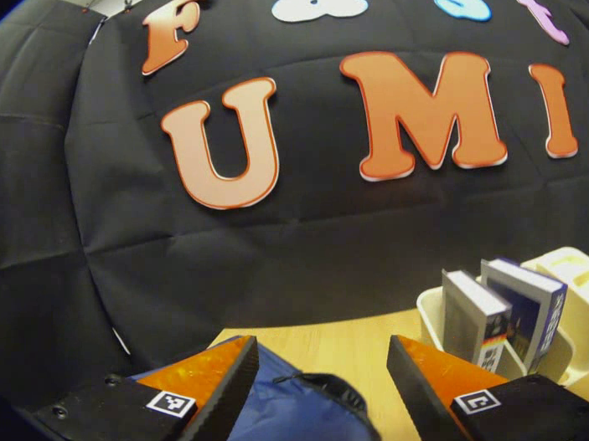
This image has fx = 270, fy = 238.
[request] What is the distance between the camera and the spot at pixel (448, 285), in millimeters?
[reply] 345 millimeters
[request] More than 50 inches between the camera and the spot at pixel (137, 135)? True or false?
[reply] false
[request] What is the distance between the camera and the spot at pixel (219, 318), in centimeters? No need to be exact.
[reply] 76 centimeters
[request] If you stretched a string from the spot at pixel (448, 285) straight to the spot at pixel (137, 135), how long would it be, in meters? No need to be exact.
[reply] 0.85 meters
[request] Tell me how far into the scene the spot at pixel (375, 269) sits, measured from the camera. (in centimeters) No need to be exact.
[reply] 64 centimeters
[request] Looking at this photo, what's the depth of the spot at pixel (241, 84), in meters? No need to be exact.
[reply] 0.55 meters
